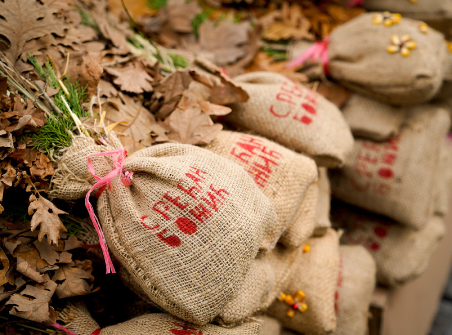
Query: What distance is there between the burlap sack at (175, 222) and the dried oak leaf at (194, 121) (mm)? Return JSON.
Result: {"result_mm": 163}
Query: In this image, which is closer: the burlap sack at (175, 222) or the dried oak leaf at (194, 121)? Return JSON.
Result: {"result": "burlap sack"}
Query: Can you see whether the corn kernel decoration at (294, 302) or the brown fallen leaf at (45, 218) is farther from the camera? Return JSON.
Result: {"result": "corn kernel decoration"}
